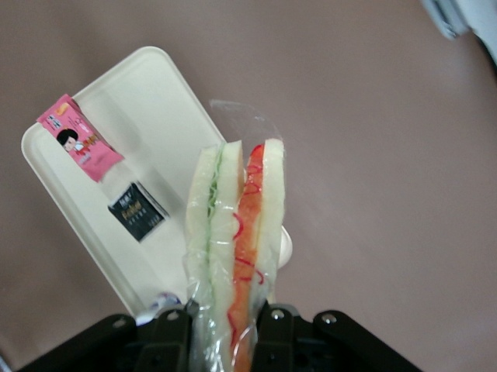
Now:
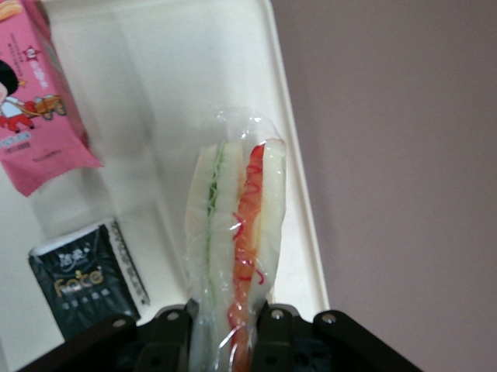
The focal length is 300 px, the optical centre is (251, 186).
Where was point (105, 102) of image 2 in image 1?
[114, 130]
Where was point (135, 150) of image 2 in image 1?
[135, 146]
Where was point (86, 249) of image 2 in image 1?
[129, 195]
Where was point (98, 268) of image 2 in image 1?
[137, 202]
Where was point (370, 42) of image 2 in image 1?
[225, 47]
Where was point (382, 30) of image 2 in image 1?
[228, 39]
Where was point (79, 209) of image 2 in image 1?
[122, 183]
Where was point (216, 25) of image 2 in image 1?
[148, 74]
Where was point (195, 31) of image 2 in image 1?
[140, 81]
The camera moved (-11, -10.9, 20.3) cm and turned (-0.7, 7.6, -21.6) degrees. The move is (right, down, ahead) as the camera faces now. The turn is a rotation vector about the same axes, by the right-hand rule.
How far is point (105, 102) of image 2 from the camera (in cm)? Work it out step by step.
Same point in image 1: (114, 130)
Lens distortion: small
With the camera's turn undone = (114, 130) rotated by (0.7, -7.6, 21.6) degrees = (97, 65)
Disparity in y = 65 − 102 = -37 px
Pixels from centre = 65 − 186 = -121 px
Depth = (focal length × move down − pixels from centre × move ahead) ÷ disparity = (300 × (-10.9) − (-121) × 20.3) ÷ (-37) = (-3270 − (-2456.3)) ÷ (-37) = -813.7 ÷ (-37) = 22.0 cm
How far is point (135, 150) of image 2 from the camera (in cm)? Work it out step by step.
Same point in image 1: (135, 146)
Lens distortion: small
With the camera's turn undone = (135, 146) rotated by (0.7, -7.6, 21.6) degrees = (113, 90)
Disparity in y = 90 − 150 = -60 px
Pixels from centre = 90 − 186 = -96 px
Depth = (focal length × move down − pixels from centre × move ahead) ÷ disparity = (300 × (-10.9) − (-96) × 20.3) ÷ (-60) = (-3270 − (-1948.8)) ÷ (-60) = -1321.2 ÷ (-60) = 22.0 cm
